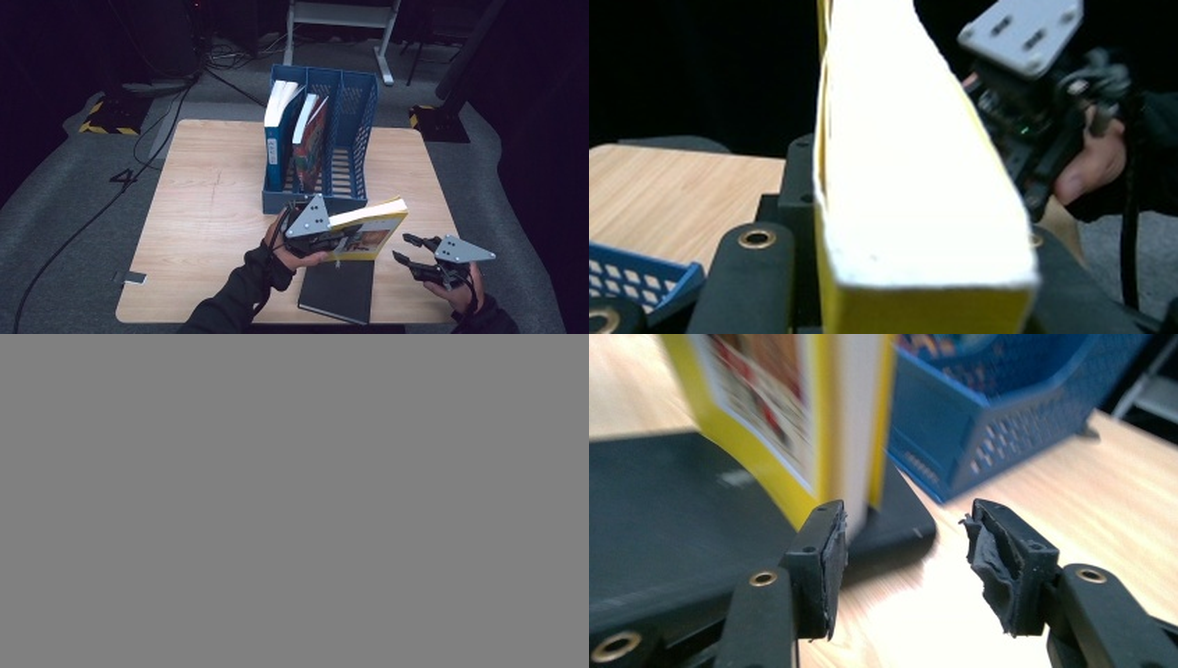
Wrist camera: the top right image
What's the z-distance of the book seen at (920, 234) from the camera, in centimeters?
4.7 centimeters
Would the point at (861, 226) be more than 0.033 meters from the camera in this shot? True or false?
true
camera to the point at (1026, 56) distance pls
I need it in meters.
0.244 meters
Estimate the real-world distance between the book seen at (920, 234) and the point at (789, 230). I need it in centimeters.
3.8 centimeters
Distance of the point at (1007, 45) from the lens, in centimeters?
25.1 centimeters
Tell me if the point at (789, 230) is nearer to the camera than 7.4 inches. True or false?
true
